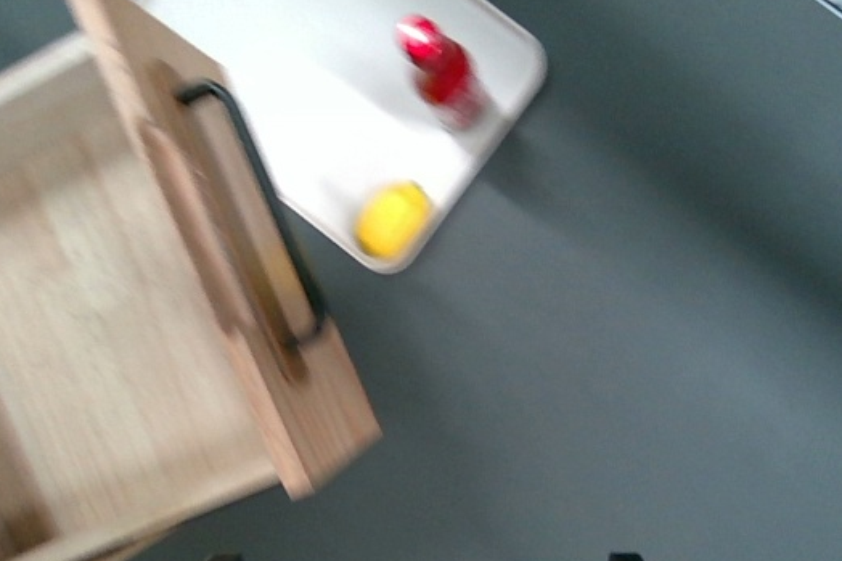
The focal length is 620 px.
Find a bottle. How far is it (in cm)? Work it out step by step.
Location: (445, 74)
Endpoints: (414, 83), (468, 56)
Size in pixels = √((468 - 414)² + (83 - 56)²) = 60 px
Actual size ≈ 4.7 cm
Distance from the camera = focal length × actual size / size in pixels = 620 × 4.7 / 60 = 48.6 cm
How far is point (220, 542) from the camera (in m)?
0.69
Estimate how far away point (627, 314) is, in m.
0.60
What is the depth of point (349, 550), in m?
0.67
